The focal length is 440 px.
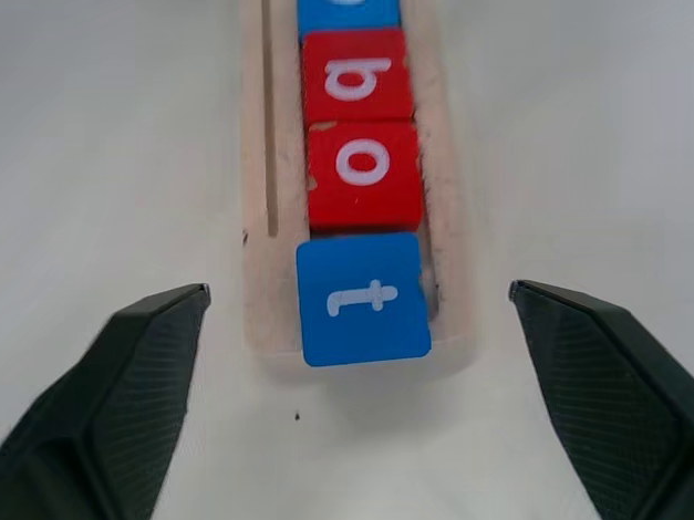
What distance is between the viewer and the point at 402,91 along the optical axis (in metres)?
0.135

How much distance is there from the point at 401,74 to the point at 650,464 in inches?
4.63

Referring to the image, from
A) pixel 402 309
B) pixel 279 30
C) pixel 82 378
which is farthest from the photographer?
pixel 279 30

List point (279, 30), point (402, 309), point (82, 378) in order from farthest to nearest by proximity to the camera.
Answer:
1. point (279, 30)
2. point (402, 309)
3. point (82, 378)

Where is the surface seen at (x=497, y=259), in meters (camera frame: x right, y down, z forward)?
(0.044, 0.000, 0.128)

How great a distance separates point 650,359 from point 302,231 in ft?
0.295

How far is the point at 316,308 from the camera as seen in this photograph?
0.357 ft

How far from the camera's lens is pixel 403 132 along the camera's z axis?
13.1cm

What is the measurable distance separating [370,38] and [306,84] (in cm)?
2.6

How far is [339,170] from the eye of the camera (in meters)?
0.128

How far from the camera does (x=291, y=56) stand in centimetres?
14.7

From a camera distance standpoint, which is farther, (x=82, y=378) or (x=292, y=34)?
(x=292, y=34)

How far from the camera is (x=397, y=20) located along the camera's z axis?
0.468 feet

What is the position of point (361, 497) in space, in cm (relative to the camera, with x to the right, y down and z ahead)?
(0.4, 6.3, 11.5)

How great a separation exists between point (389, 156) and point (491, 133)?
0.035m

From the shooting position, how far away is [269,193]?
0.134 meters

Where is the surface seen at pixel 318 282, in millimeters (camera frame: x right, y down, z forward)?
(-7, 6, 110)

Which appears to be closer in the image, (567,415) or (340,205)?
(567,415)

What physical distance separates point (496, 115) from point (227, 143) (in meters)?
0.087

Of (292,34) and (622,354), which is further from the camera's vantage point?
(292,34)

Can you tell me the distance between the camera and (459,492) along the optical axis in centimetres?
11.4

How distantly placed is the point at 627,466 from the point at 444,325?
2.37 inches

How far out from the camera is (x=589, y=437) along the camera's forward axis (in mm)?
74
